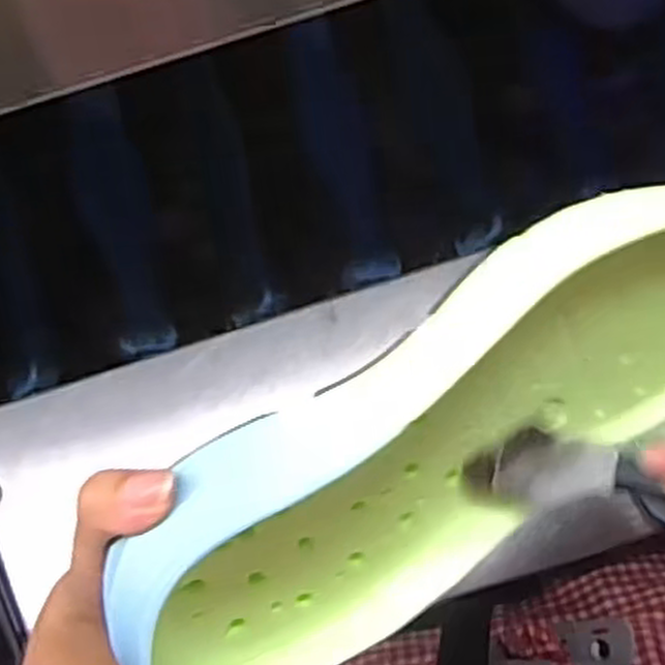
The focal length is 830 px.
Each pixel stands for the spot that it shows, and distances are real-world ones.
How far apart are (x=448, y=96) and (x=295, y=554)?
21.08 inches

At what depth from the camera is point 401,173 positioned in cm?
73.2

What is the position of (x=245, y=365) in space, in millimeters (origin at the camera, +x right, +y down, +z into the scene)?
(-62, 27, 629)

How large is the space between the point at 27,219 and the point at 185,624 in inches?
19.67

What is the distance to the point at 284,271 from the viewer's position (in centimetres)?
73.0

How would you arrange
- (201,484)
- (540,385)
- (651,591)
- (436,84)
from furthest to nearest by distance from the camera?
(436,84) > (651,591) > (540,385) > (201,484)

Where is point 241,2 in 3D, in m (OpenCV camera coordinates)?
(-0.060, -0.231, 0.640)

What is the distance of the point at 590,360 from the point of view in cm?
30.0

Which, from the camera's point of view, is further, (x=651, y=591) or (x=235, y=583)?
(x=651, y=591)

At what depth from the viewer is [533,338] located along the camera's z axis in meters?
0.28

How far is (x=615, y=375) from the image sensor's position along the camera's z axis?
1.020 ft

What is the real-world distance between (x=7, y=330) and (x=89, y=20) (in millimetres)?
254

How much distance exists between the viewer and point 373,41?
28.07 inches

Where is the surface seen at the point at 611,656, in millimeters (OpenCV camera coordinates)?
(179, 209, 497)

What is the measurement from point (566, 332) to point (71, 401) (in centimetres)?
45.5

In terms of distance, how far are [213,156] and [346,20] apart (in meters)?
0.16

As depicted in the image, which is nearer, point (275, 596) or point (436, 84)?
point (275, 596)

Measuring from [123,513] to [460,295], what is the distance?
125mm

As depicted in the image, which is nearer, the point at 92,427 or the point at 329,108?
the point at 92,427

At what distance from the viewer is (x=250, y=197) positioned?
0.73 metres

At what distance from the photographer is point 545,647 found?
48.0 centimetres

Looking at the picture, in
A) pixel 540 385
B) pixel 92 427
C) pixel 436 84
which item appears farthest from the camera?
pixel 436 84

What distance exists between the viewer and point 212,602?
0.28 metres
